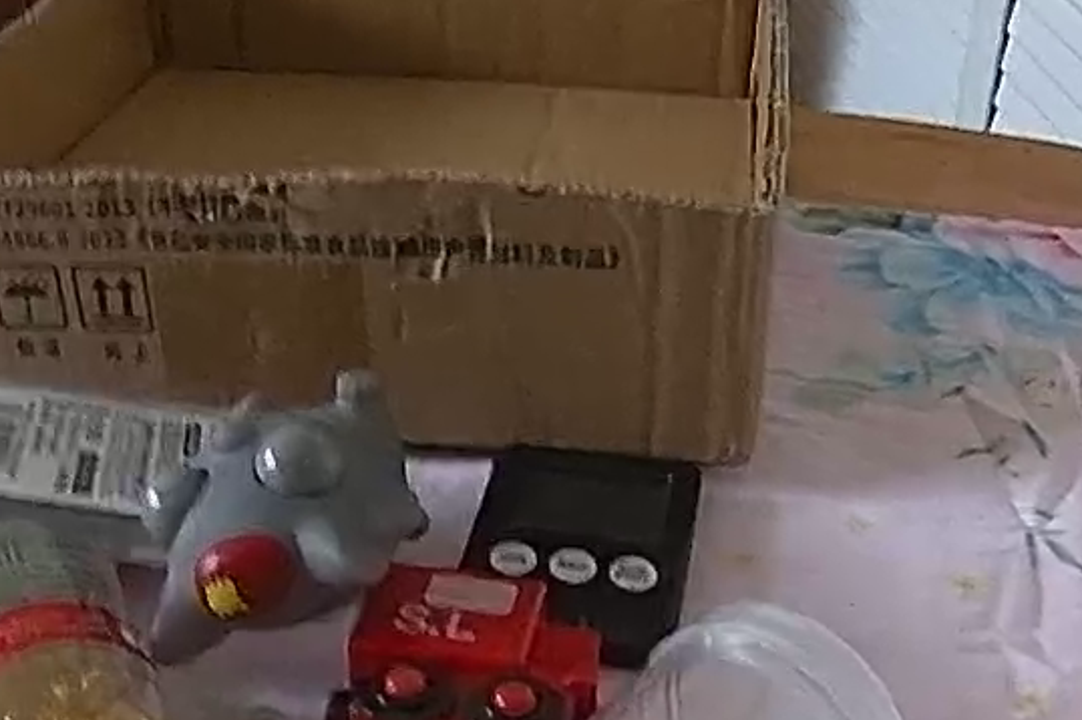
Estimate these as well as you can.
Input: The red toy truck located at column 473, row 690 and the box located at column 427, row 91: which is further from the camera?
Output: The box
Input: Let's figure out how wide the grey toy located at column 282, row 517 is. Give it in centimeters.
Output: ~5.2 cm
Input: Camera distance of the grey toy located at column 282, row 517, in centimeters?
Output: ~29.0 cm
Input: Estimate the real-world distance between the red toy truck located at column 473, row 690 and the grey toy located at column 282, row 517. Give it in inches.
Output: ~2.0 in
